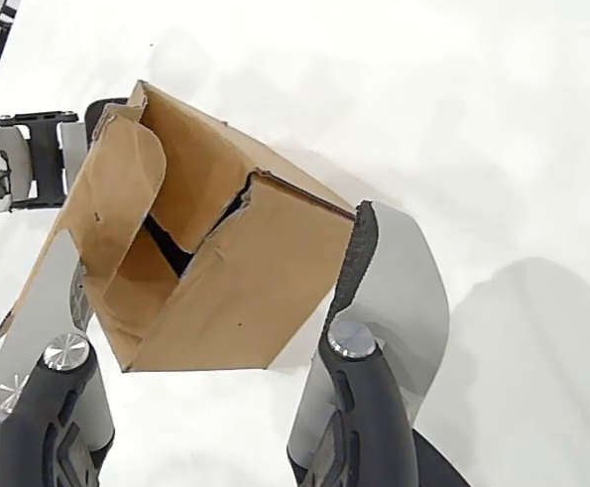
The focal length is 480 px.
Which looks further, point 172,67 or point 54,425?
point 172,67

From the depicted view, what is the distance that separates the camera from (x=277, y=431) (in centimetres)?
21.4

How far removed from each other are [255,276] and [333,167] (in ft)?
0.246

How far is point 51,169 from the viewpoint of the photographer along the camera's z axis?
0.232m

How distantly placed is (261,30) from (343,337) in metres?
0.219

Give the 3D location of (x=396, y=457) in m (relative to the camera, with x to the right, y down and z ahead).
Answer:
(0.014, 0.031, 0.070)

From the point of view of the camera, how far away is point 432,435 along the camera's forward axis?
0.583 feet

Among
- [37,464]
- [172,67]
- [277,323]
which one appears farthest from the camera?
[172,67]

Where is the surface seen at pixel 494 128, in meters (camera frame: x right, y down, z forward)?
(0.071, -0.041, 0.183)

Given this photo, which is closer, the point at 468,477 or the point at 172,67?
the point at 468,477

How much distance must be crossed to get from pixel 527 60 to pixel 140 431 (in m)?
0.258

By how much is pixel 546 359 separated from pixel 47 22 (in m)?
0.494

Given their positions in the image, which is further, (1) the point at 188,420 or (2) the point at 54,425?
(1) the point at 188,420

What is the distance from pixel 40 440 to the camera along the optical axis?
0.223 ft

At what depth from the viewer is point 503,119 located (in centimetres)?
18.2

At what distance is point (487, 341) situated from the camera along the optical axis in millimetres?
173

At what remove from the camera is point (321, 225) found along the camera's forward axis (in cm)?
17.0

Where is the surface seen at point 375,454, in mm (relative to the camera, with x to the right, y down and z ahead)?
(11, 30, 70)

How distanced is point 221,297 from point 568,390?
0.114 metres

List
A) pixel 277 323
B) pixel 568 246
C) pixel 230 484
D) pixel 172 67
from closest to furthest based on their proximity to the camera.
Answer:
pixel 568 246
pixel 277 323
pixel 230 484
pixel 172 67

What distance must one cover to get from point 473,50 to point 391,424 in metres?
0.164

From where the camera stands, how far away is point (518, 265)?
0.172 m

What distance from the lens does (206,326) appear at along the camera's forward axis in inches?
6.79
